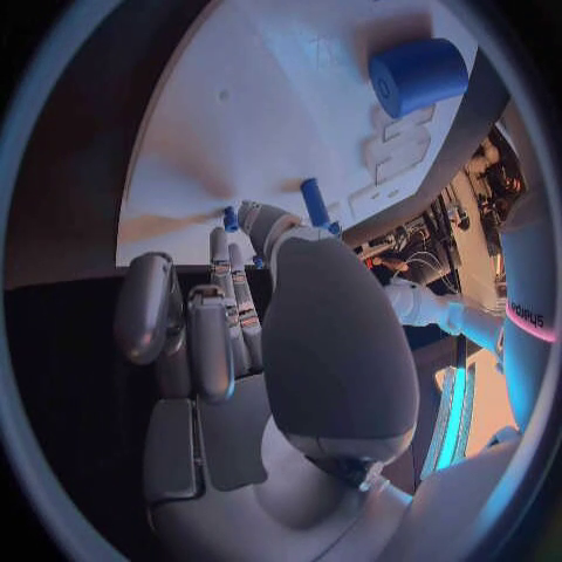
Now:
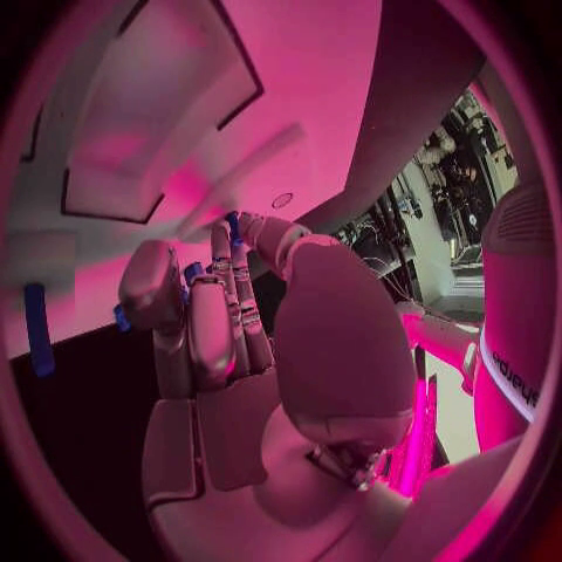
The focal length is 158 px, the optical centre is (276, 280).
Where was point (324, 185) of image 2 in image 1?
[408, 190]
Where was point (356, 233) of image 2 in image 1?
[406, 237]
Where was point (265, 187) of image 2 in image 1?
[391, 186]
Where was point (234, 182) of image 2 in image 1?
[387, 180]
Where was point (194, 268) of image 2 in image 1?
[338, 225]
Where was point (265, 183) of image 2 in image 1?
[393, 184]
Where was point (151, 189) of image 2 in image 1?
[387, 175]
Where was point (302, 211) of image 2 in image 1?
[391, 204]
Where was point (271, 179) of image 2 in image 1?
[395, 183]
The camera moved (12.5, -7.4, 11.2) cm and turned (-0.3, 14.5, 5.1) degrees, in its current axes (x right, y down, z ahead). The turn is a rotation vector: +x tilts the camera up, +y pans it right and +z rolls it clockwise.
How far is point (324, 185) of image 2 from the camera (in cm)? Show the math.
Match in image 1: (408, 190)
Lens distortion: too large to triangulate
Depth ≈ 17.3 cm
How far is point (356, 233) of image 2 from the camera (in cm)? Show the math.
Match in image 1: (406, 237)
Lens distortion: too large to triangulate
Depth ≈ 115.2 cm
